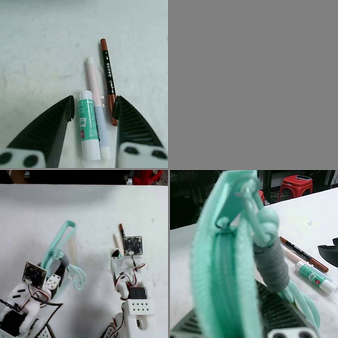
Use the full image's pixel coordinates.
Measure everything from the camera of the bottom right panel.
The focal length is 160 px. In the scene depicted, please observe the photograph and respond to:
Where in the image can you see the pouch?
[225, 275]

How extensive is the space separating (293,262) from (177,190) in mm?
453

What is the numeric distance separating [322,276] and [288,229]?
195mm

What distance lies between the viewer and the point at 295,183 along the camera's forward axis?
5.778 feet

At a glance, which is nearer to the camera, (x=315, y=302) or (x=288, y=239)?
(x=315, y=302)

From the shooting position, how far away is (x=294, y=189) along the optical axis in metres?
1.795

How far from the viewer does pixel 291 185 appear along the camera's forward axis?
5.901 feet

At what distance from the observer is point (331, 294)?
308 mm

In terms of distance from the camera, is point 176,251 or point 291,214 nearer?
point 176,251

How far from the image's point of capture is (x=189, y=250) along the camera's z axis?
396 mm

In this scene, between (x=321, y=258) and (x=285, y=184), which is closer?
(x=321, y=258)

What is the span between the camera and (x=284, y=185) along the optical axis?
1.886 m

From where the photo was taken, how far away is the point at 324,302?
29.5 cm

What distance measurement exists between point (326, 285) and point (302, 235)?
0.184 m

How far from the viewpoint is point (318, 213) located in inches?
21.21

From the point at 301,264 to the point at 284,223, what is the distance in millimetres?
195

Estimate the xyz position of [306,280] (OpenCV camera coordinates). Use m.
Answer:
(0.108, 0.054, 0.333)

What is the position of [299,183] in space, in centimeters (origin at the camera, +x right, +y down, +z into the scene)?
(49.7, -76.8, 175.2)

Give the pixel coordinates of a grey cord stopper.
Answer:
(272, 265)
